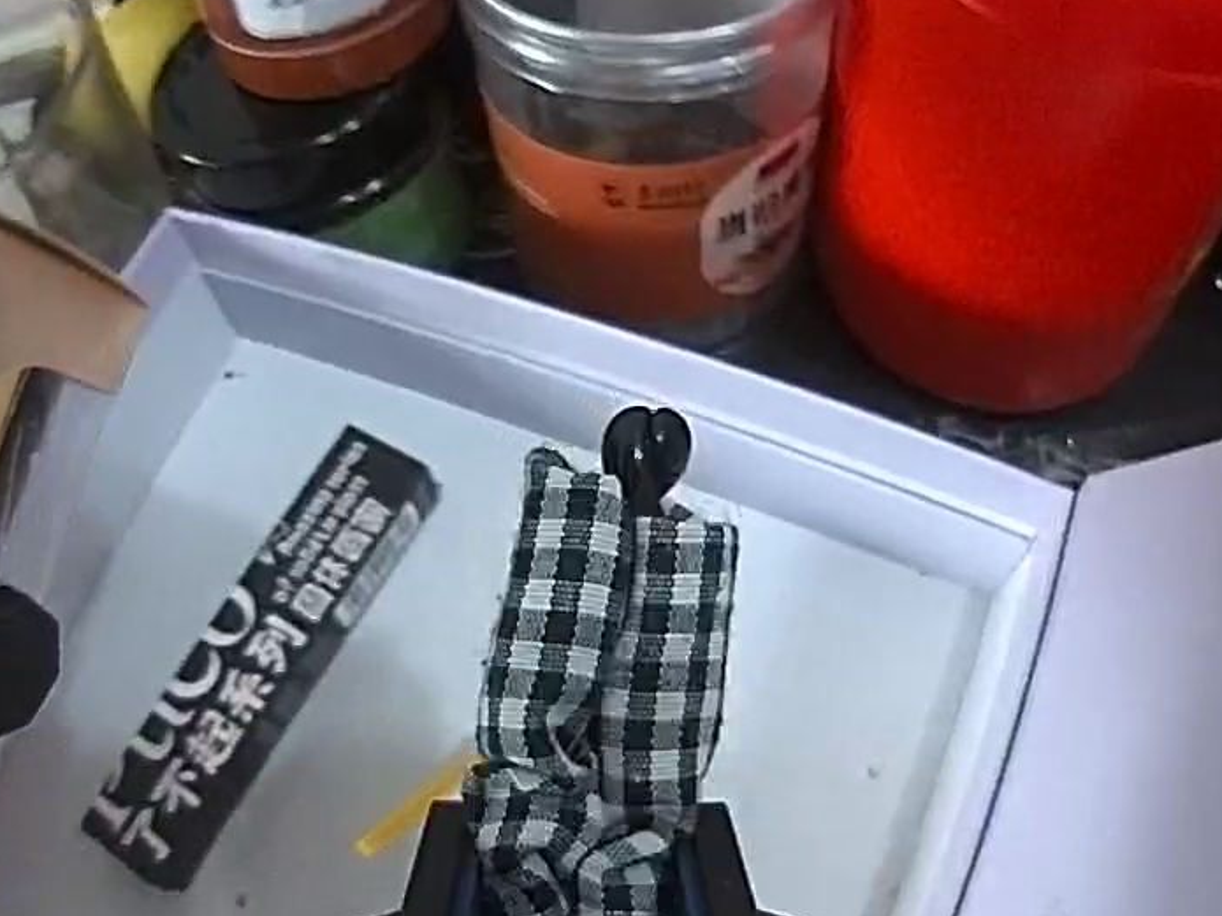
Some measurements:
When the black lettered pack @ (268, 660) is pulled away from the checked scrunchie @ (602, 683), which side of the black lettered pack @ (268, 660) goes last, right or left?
right
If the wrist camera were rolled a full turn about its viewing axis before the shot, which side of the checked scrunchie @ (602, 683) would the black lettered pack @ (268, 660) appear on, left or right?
left
